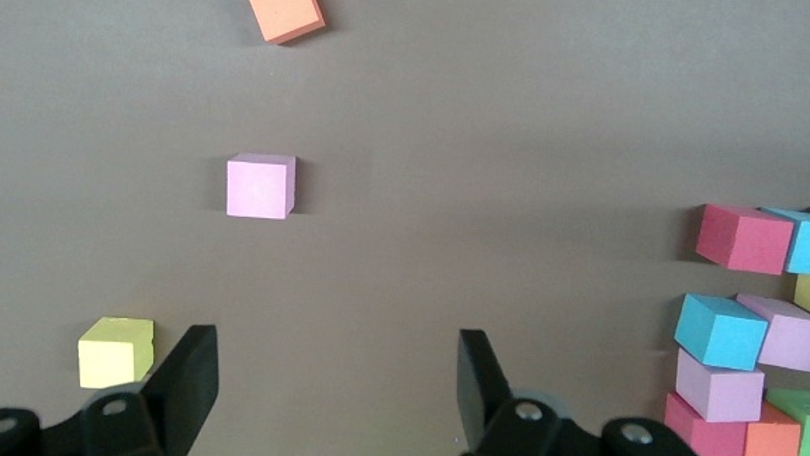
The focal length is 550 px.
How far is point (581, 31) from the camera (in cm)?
60.6
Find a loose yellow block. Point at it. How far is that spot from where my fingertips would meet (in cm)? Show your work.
Where the fingertips would meet: pixel (337, 368), depth ≈ 16.4 cm
Loose yellow block: pixel (116, 351), depth ≈ 62.0 cm
Forward = object depth − fingertip depth = 62.0 − 16.4 = 45.6 cm
Right of the fingertips ≈ -28.2 cm
Down from the fingertips ≈ 15.4 cm
Straight-line distance = √(forward² + right² + down²) = √(45.6² + (-28.2)² + 15.4²) = 55.8 cm
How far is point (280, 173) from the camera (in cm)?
57.7
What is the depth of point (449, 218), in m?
0.643
